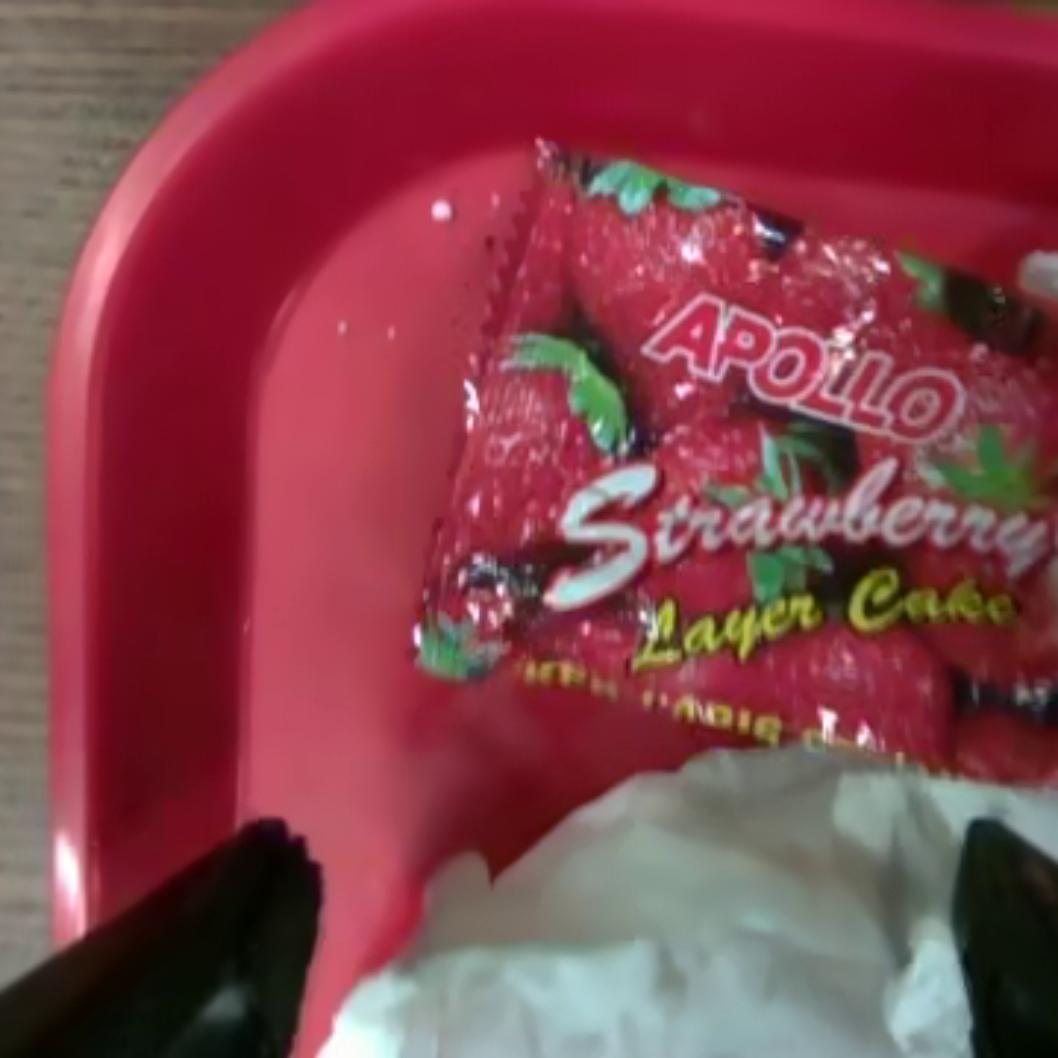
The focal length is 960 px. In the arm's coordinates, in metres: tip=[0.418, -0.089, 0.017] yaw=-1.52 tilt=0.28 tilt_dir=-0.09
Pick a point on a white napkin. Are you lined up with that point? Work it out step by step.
White napkin: pixel (715, 924)
Where the gripper would land: (622, 808)
Gap right in the picture: about 0.010 m
Gap up in the picture: about -0.007 m
Picture right, in the arm's axes = (cos(yaw), sin(yaw)) = (cos(-1.52), sin(-1.52)) = (0.051, -0.999)
Picture up, in the arm's axes = (-sin(yaw), cos(yaw)) = (0.999, 0.051)
Move = gap right * picture right + gap up * picture up = 0.010 * (0.051, -0.999) + (-0.007) * (0.999, 0.051) = (-0.006, -0.010) m
Goal = tip + move = (0.418, -0.089) + (-0.006, -0.010) = (0.412, -0.099) m
Length of the move = sqrt((-0.006)^2 + (-0.010)^2) = 0.012 m
Lined up (within 0.02 m)? 0.012 < 0.02, so yes
